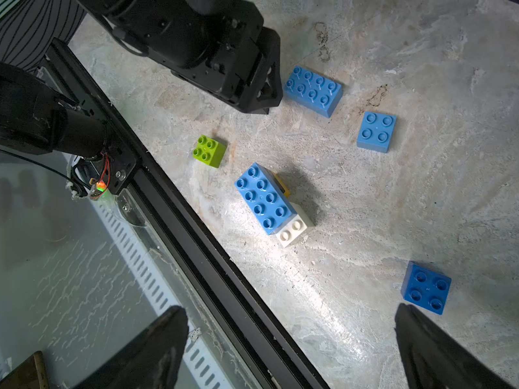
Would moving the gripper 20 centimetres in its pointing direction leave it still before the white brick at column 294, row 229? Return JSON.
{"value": false}
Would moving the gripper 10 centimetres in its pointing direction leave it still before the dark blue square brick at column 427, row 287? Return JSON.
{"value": false}
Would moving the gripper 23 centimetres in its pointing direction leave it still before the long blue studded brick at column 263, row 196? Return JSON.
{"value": false}
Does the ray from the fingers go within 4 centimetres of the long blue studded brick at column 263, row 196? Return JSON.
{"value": true}
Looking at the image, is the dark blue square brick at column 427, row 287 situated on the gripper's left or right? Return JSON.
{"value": "right"}
